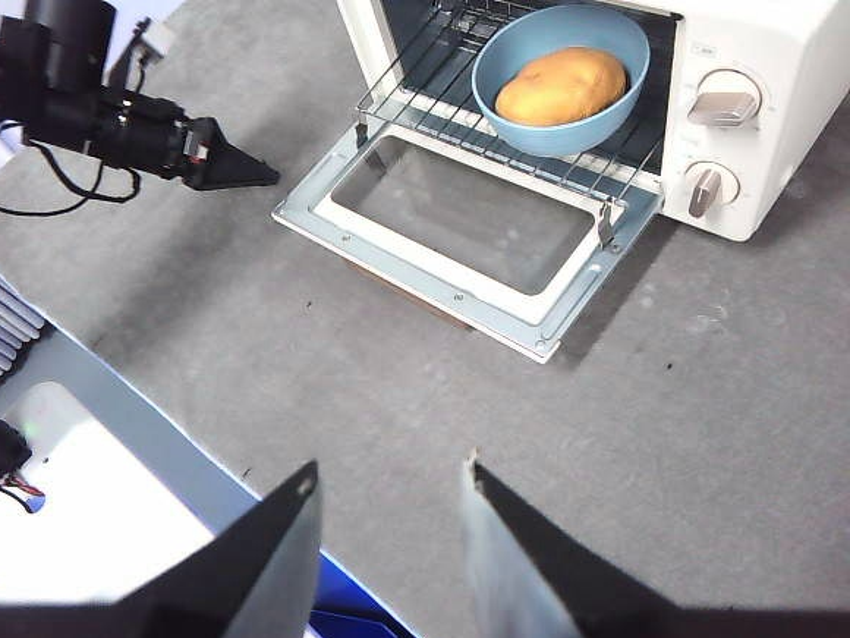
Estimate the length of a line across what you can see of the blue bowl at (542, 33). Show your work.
Real span: about 11.8 cm
Opposite edges: (472, 81), (642, 81)
Span in pixels = 642 - 472 = 170 px
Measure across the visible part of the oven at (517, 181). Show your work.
Real span: about 39.7 cm
Opposite edges: (302, 181), (787, 181)
Span in pixels = 787 - 302 = 485 px
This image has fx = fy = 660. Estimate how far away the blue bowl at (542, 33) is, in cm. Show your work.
Distance from the camera = focal length * real span / span in pixels = 660 * 11.8 / 170 = 45.8 cm
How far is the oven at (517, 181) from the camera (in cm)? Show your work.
Distance from the camera = focal length * real span / span in pixels = 660 * 39.7 / 485 = 54.0 cm
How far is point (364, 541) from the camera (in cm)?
47.7
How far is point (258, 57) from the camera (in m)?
0.784
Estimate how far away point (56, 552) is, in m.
0.531
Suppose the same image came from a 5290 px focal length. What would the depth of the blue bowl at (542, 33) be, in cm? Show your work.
Distance from the camera = focal length * real span / span in pixels = 5290 * 11.8 / 170 = 367.2 cm
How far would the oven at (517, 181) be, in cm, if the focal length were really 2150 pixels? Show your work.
Distance from the camera = focal length * real span / span in pixels = 2150 * 39.7 / 485 = 176.0 cm
